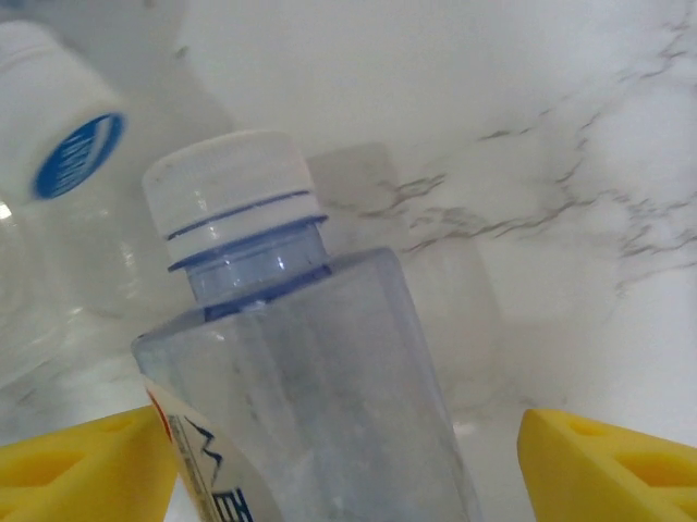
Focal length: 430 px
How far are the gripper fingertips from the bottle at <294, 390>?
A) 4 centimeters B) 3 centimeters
B) 3 centimeters
